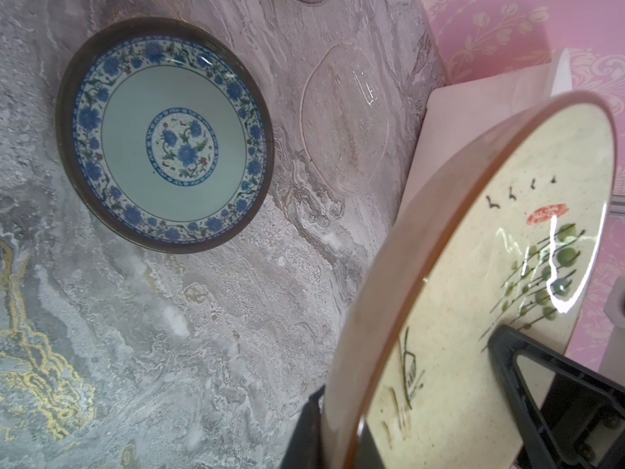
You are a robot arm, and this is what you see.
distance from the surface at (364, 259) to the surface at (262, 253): 0.178m.
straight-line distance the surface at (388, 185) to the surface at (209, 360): 0.320m.
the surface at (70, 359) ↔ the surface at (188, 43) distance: 0.220m.
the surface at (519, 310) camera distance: 0.155m.
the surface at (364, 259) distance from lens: 0.445m.
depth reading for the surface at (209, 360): 0.296m.
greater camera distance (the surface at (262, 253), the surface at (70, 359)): The surface at (262, 253).
